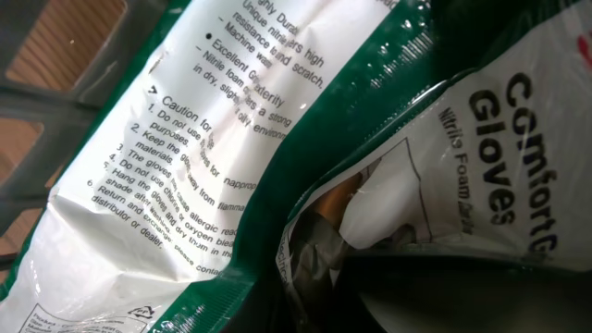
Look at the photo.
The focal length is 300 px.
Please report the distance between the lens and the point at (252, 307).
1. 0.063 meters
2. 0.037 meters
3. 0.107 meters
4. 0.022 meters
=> 1.
